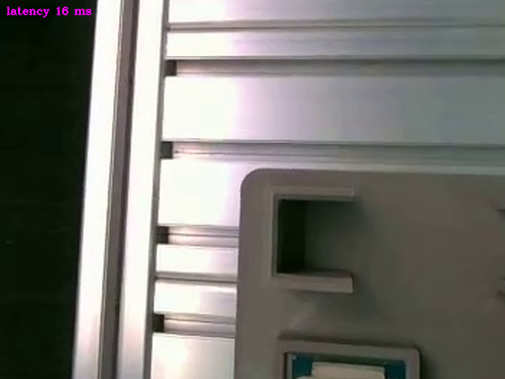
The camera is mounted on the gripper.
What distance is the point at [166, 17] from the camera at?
about 0.259m

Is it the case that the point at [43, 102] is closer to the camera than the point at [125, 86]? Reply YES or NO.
NO

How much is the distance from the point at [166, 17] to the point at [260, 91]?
about 0.057m

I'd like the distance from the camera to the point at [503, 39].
about 0.258m

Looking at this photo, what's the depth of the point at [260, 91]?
about 0.257m

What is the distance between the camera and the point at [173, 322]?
about 0.265m

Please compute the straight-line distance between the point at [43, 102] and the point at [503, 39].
about 1.043m

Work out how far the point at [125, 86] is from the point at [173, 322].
about 0.110m

